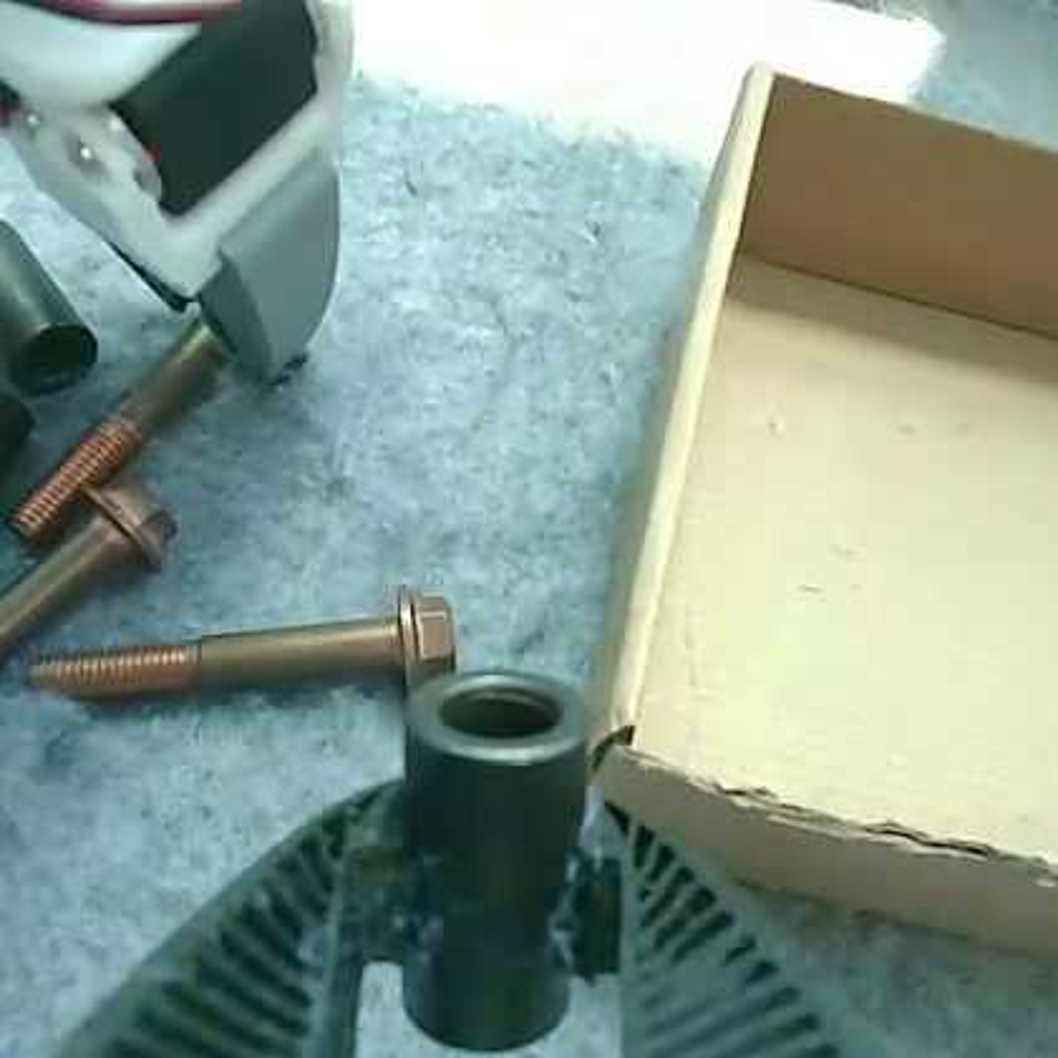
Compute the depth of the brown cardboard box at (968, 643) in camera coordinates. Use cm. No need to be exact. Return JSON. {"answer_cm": 23}
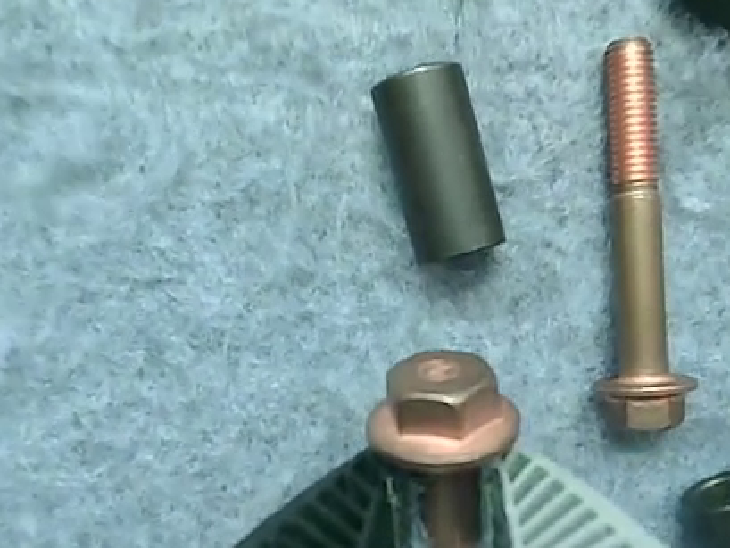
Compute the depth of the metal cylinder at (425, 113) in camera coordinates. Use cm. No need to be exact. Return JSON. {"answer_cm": 15}
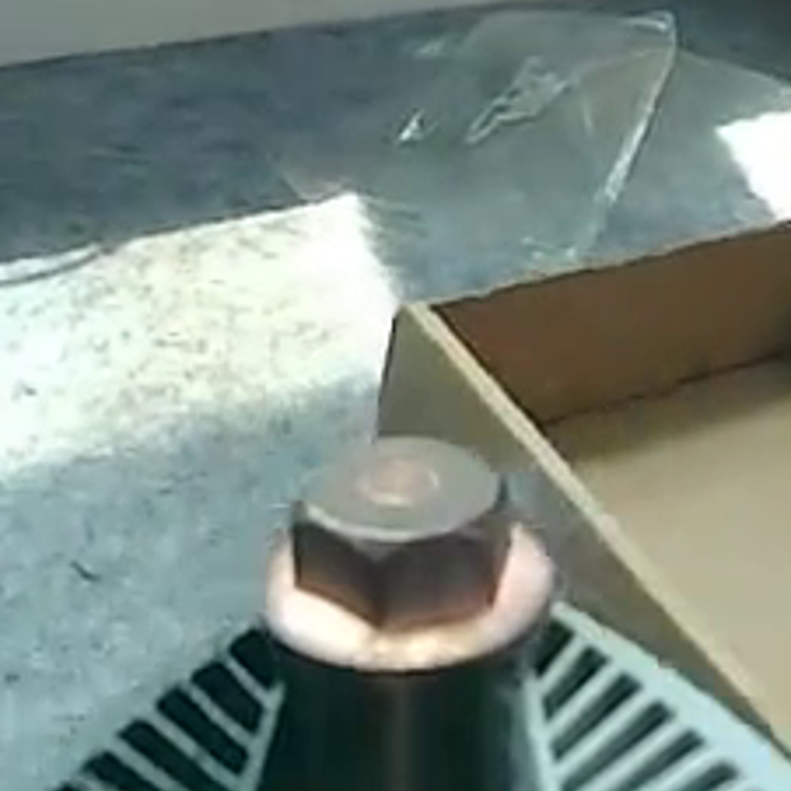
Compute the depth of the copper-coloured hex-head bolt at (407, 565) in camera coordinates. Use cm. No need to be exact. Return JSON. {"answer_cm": 10}
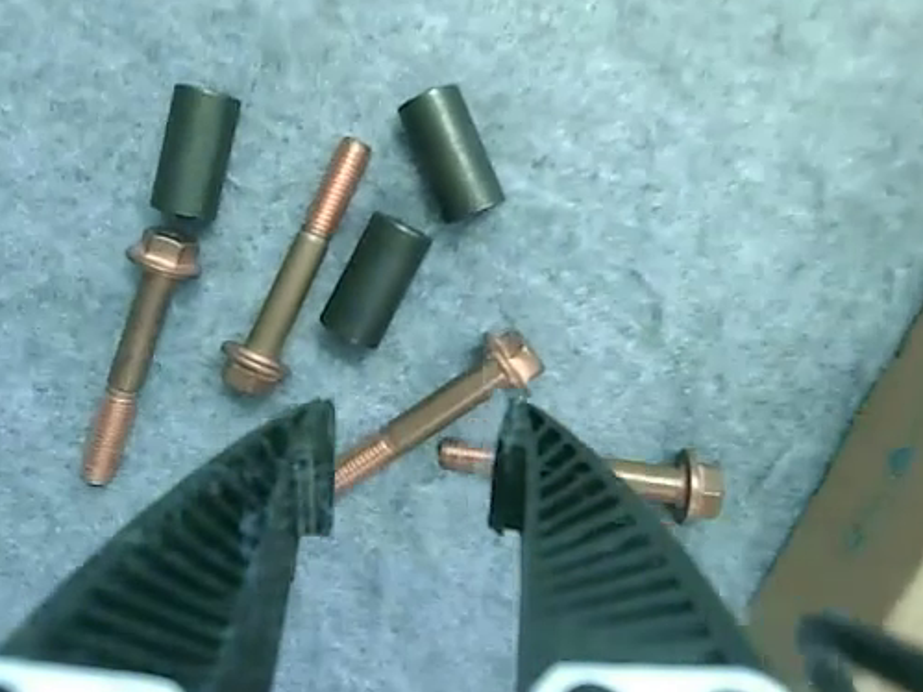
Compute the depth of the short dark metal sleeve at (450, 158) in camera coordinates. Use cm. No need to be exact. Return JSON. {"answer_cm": 22}
